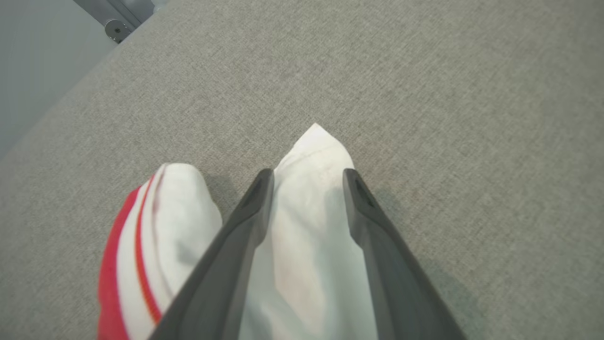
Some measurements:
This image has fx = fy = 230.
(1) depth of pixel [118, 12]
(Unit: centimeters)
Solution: 36.4 centimeters
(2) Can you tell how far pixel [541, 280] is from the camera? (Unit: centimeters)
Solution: 9.5 centimeters
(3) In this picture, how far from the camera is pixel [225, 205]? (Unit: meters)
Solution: 0.123 meters
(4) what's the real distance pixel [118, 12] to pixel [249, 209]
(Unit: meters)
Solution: 0.481 meters
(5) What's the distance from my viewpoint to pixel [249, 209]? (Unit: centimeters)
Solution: 8.2 centimeters
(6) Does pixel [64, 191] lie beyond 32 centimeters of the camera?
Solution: no
